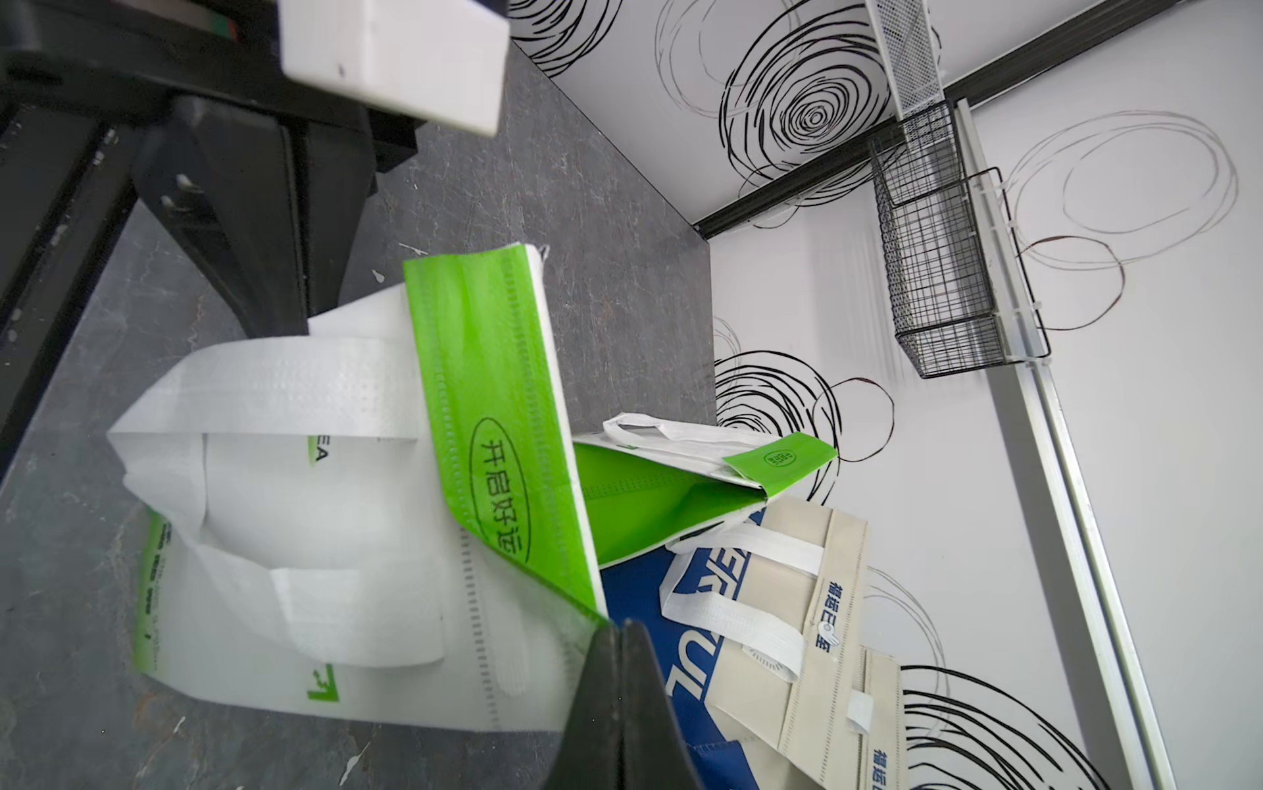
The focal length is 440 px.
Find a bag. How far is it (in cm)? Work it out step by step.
Position in the image: (318, 470)
Opposite edges: (328, 312), (382, 720)
Size in the image = sqrt((382 - 328)^2 + (720 - 312)^2) = 412 px
Actual size ≈ 12.1 cm
Distance = focal length * actual size / size in the image = 440 * 12.1 / 412 = 12.9 cm
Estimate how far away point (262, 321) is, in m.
0.138
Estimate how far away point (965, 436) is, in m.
0.581
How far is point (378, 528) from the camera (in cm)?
13.3
